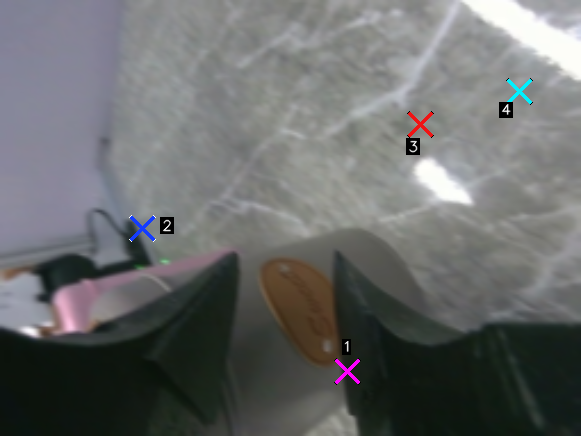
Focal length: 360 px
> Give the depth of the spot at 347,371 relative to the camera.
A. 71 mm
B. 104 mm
B
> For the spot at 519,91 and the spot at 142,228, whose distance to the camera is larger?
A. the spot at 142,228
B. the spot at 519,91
A
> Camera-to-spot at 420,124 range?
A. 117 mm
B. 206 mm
B
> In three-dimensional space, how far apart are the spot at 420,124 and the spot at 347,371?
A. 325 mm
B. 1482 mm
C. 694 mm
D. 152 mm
D
